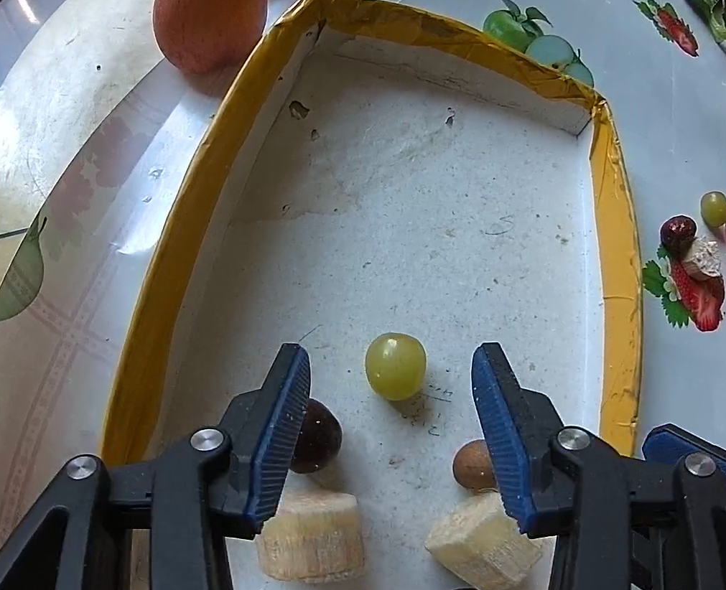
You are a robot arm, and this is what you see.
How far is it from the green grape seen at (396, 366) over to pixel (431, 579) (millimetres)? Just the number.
95

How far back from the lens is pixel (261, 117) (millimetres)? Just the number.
191

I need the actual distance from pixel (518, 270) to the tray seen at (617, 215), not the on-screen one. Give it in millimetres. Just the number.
60

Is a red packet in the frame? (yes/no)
No.

